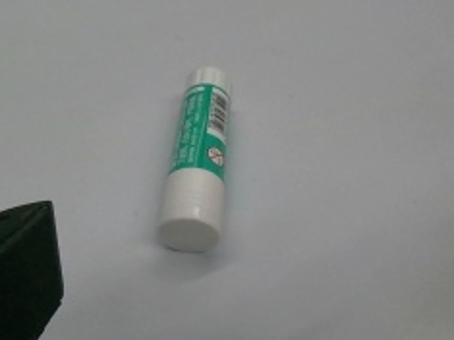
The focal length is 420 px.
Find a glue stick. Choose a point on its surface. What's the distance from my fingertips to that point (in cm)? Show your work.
Where the fingertips would meet: at (273, 220), depth ~ 11.2 cm
Glue stick: at (192, 217), depth ~ 16.2 cm
Forward = object depth - fingertip depth = 16.2 - 11.2 = 5.0 cm
Right of the fingertips ~ -2.7 cm
Down from the fingertips ~ 0.0 cm
Distance = sqrt(forward**2 + right**2 + down**2) = sqrt(5.0**2 + (-2.7)**2 + 0.0**2) = 5.7 cm
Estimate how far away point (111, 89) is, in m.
0.230
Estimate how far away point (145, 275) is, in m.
0.170
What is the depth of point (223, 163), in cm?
18.6
